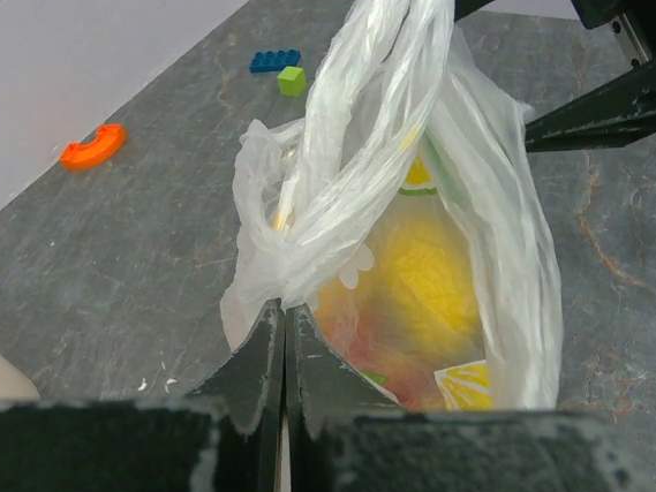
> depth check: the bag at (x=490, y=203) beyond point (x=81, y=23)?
no
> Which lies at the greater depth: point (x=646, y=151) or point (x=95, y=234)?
point (x=95, y=234)
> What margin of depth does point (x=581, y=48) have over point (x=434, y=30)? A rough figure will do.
approximately 403 millimetres
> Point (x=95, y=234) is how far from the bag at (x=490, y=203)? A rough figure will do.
approximately 461 millimetres
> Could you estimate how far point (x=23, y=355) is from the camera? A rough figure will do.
approximately 443 millimetres
